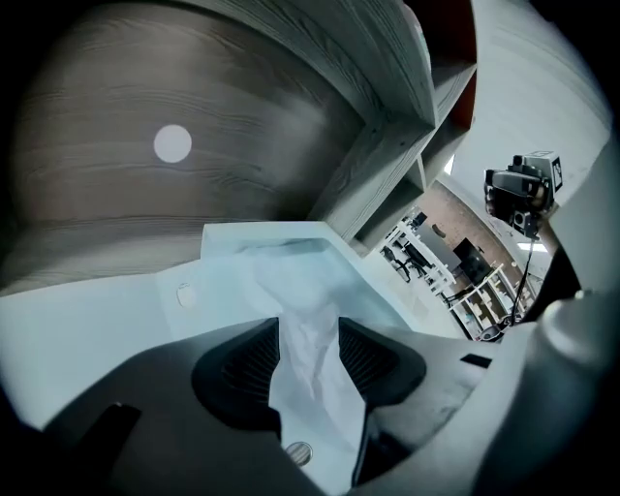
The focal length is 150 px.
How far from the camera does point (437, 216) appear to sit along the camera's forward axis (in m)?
3.57

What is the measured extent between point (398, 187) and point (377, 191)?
0.890 ft

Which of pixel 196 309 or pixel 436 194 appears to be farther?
pixel 436 194

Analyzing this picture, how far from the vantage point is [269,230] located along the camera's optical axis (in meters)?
0.20

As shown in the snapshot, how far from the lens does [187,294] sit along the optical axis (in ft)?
0.42

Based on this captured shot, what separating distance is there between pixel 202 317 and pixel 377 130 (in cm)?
40.8

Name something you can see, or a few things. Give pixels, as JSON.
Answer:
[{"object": "pale folder", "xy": [97, 320]}]

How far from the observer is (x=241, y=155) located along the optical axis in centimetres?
18.7

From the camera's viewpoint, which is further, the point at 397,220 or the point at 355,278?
the point at 397,220

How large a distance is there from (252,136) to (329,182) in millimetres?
196

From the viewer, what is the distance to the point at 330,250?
0.26m

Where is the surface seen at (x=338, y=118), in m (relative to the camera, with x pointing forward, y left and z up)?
(0.211, -0.053, 0.236)

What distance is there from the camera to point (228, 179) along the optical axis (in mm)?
203

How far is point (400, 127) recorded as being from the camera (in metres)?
0.20

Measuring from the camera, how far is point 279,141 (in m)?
0.20

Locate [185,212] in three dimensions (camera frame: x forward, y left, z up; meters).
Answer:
(0.195, 0.203, 0.059)

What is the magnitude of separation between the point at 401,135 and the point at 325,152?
148 millimetres

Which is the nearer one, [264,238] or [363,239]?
[264,238]
